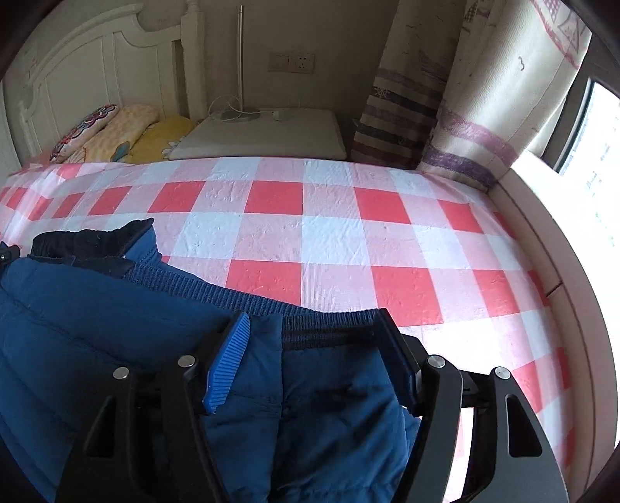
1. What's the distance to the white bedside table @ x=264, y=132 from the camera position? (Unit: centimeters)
66.9 centimeters
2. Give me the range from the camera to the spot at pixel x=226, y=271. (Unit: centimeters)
18.7 centimeters
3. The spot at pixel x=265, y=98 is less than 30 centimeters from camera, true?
no
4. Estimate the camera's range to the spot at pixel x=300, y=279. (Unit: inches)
7.4 inches
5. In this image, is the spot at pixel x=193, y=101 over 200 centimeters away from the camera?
no
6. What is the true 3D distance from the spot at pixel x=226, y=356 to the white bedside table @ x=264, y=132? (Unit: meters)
0.737 meters
